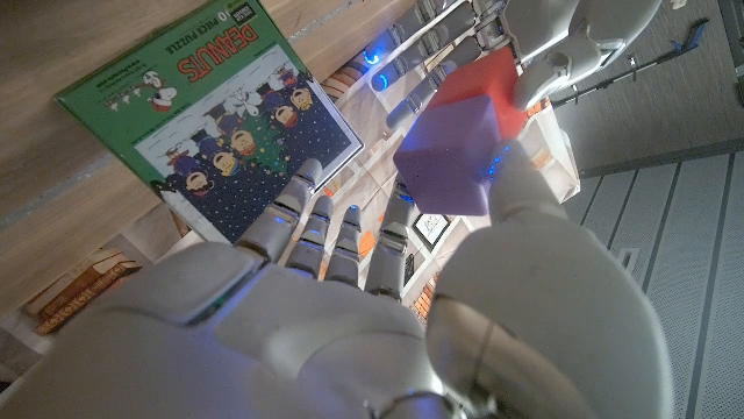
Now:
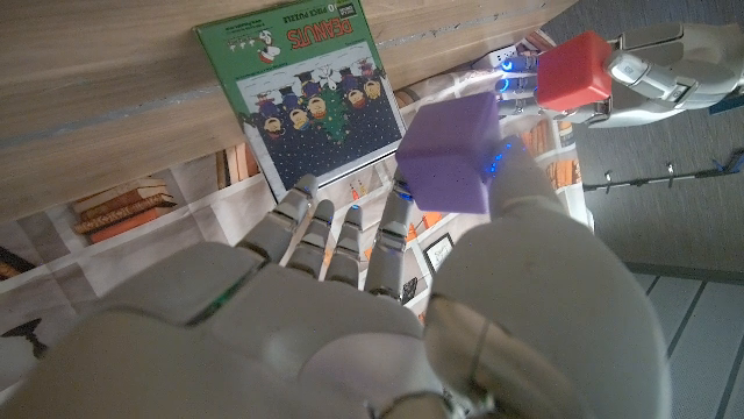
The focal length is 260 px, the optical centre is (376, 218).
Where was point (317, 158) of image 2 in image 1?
[262, 200]
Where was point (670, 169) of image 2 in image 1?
[632, 62]
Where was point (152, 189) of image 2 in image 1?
[109, 260]
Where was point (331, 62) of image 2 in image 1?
[244, 83]
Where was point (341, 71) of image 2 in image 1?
[258, 90]
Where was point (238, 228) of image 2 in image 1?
hidden
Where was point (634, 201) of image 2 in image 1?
[603, 104]
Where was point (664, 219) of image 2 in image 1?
[634, 113]
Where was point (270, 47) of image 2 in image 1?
[162, 90]
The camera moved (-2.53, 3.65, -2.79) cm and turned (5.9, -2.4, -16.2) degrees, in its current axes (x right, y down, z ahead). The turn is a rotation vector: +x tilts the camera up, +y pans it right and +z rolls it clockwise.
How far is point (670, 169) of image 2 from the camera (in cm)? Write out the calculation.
Same point in image 1: (632, 62)
Lens distortion: small, but non-square pixels can throw off triangulation
Depth ~ 139.1 cm
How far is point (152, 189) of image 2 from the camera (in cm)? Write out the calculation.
Same point in image 1: (109, 260)
Lens distortion: small
Corrected for the turn = (109, 260) rotated by (-5.9, 2.4, 16.2) degrees = (124, 212)
Shift in x = 124 - 152 = -28 px
Pixels from centre = 124 - 376 = -252 px
Depth = (focal length * move right - pixels from centre * move ahead) / shift = (260 * (-2.53) - (-252) * (-2.79)) / (-28) = (-657.8 - 703.08) / (-28) = -1360.88 / (-28) = 48.6 cm
